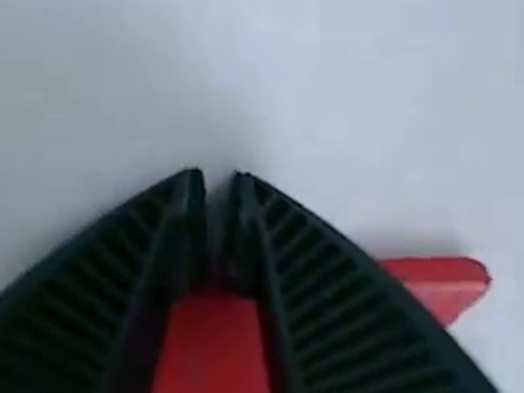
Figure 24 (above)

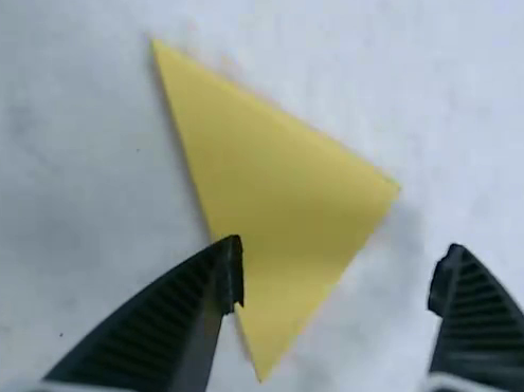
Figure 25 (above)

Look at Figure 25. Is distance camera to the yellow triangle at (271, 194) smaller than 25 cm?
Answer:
Yes
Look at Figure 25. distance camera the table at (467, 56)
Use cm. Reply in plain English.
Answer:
Its depth is about 12 cm.
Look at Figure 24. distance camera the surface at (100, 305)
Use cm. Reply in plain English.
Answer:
I'd estimate 10 cm.
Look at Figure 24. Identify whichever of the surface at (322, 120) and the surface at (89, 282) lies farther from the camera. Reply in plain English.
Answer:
It would be the surface at (322, 120).
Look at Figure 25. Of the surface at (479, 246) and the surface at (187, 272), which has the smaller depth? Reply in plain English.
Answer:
Should be the surface at (187, 272).
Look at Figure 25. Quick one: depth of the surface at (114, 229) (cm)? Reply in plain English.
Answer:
The depth is 13 cm.
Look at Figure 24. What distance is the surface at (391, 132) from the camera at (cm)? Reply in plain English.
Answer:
That's 13 cm.
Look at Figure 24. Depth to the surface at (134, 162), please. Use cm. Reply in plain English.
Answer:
The depth is 13 cm.
